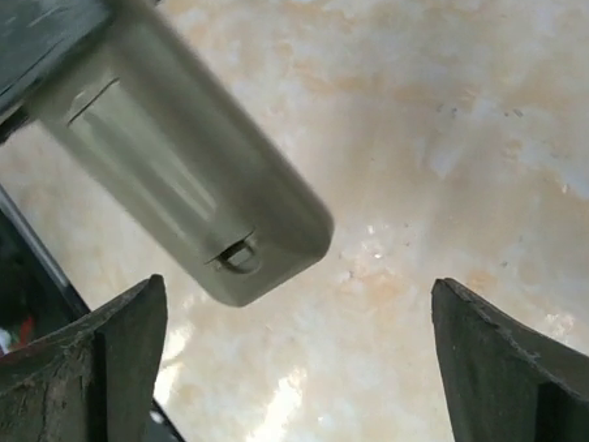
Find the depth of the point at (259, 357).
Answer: 32.4 centimeters
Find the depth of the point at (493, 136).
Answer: 23.0 centimeters
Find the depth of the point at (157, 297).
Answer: 14.0 centimeters
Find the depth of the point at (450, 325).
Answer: 13.1 centimeters
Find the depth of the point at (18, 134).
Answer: 51.5 centimeters
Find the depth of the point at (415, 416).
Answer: 25.9 centimeters
